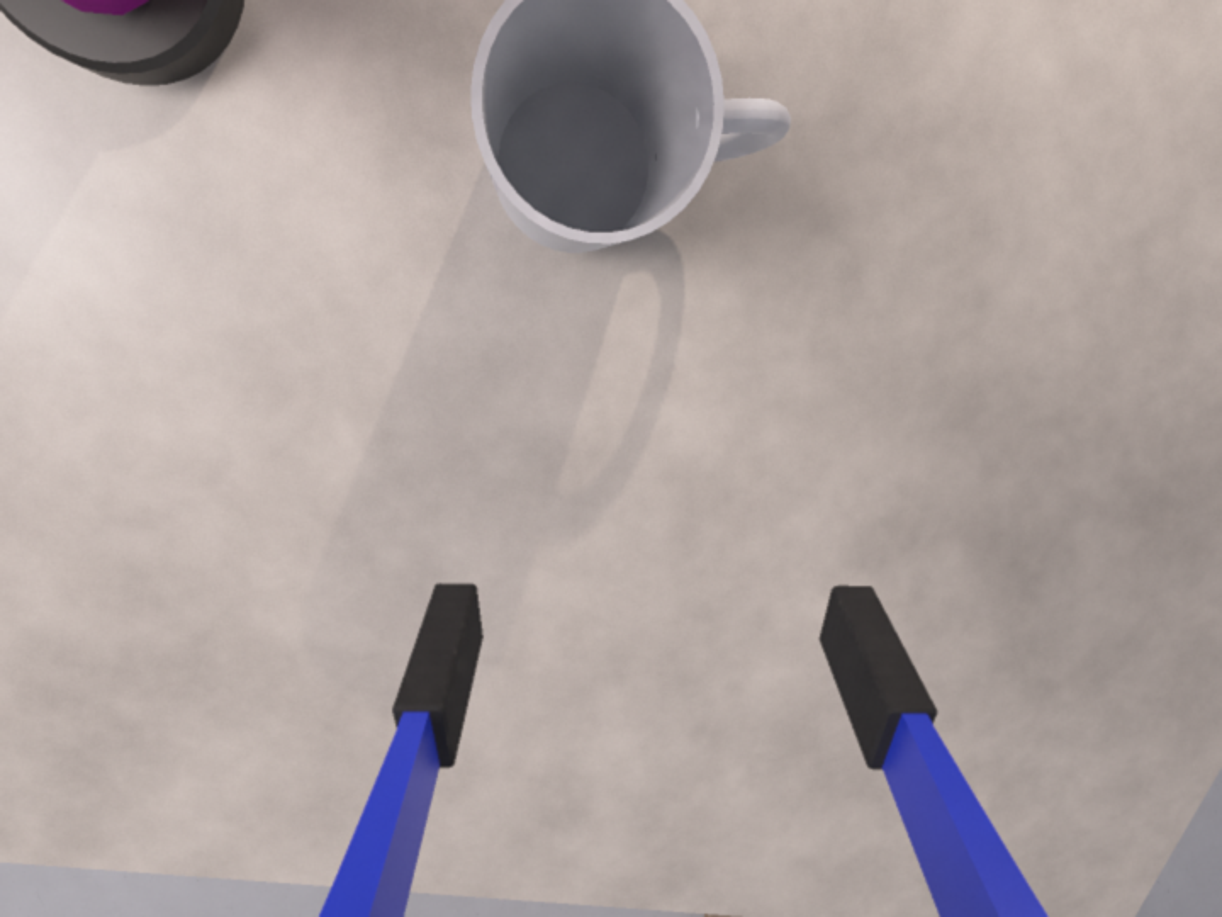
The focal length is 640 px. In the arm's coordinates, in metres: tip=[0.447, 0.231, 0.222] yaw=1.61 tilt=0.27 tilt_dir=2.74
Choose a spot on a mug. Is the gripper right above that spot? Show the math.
Mug: at (605, 116)
Going straight down, the gripper lands at: (578, 408)
Error right in the picture ≈ 0.012 m
Error up in the picture ≈ 0.132 m
Picture right, in the arm's axes = (cos(yaw), sin(yaw)) = (cos(1.61), sin(1.61)) = (-0.039, 0.999)
Picture up, in the arm's axes = (-sin(yaw), cos(yaw)) = (-0.999, -0.039)
Move = error right × picture right + error up × picture up = 0.012 × (-0.039, 0.999) + 0.132 × (-0.999, -0.039) = (-0.132, 0.007) m
Goal = tip + move = (0.447, 0.231) + (-0.132, 0.007) = (0.315, 0.238) m
Distance to move = √((-0.132)² + 0.007²) = 0.132 m
Lined up (within 0.02 m)? 0.132 ≥ 0.02, so no
